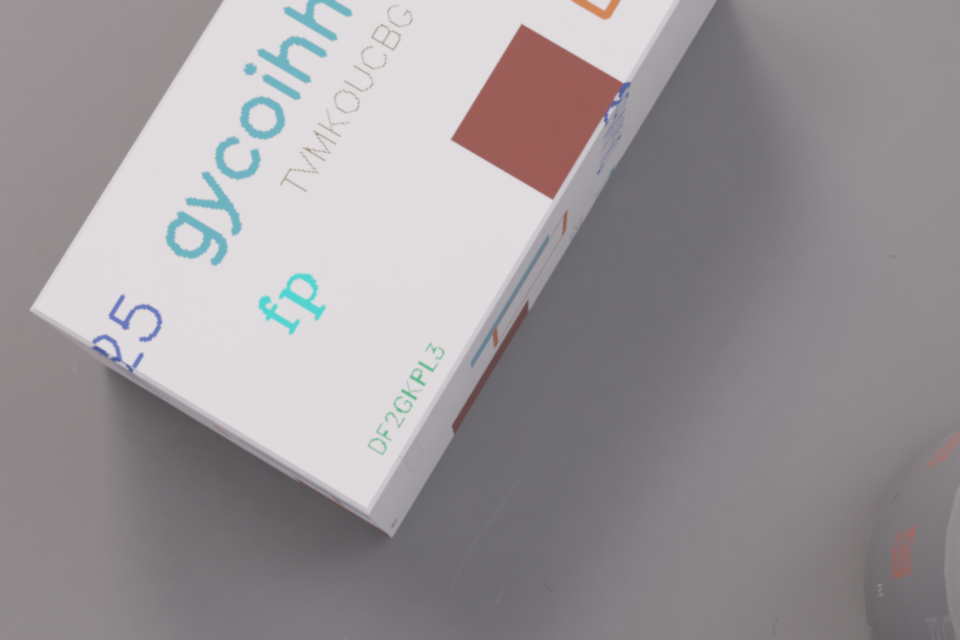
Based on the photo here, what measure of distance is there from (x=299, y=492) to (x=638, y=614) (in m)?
0.072

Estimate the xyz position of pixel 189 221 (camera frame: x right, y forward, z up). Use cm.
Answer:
(-5.0, 45.7, 1.7)

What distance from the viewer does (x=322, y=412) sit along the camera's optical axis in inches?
17.80

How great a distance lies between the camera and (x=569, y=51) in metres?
0.460

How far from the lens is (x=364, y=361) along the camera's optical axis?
45.3 centimetres

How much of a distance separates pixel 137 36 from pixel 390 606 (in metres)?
0.128

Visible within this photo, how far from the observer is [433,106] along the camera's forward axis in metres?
0.459

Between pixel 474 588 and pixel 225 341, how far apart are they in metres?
0.100

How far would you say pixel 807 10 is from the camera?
543mm

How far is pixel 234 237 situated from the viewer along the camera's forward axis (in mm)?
456

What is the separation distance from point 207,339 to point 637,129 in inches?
4.79

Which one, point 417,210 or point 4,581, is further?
point 4,581

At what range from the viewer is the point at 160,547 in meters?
0.531

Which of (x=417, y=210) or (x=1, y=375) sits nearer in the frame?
(x=417, y=210)

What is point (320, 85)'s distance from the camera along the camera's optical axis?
45.9cm

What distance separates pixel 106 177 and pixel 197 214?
0.293 ft

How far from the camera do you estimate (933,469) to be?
47.1cm

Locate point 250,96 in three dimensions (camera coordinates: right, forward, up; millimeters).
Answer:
(-40, 459, 39)

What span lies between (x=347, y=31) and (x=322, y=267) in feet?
0.136

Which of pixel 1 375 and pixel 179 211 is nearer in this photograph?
pixel 179 211

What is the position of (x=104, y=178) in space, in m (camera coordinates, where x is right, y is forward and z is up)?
(-0.077, 0.541, 0.029)
